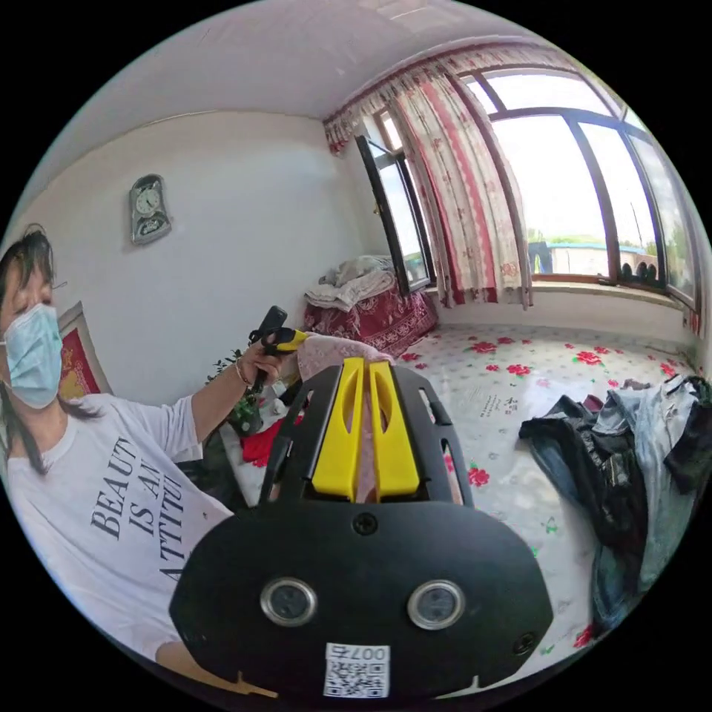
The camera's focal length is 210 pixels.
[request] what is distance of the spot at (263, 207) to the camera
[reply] 117.2 cm.
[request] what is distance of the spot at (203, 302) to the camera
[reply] 108.7 cm.
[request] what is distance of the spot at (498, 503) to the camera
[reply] 40.6 cm.
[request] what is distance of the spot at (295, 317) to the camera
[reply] 150.9 cm.
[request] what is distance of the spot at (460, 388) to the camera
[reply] 93.6 cm.
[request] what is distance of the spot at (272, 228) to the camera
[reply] 125.8 cm.
